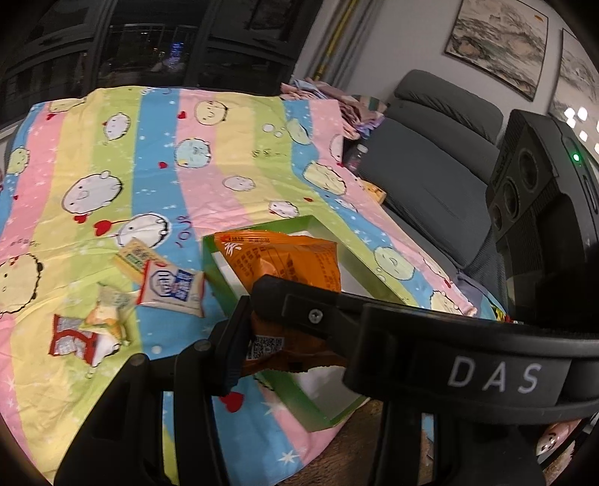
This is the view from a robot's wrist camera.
[request] Tell me how far it is between the surface at <484, 167> and the surface at <120, 156>. Roughly is fine.
[reply] 1265 mm
[request] Taking the surface at <142, 186> as the closer one, how much farther is the surface at <283, 190>? Roughly is fine.
[reply] 173 mm
[request] Of the green box at pixel <300, 396> and the surface at <176, 180>, which has the smaller depth?
[reply] the green box at pixel <300, 396>
[request] Point to a yellow packet, then give the depth in millimeters.
[reply] <131, 258>, 274 mm
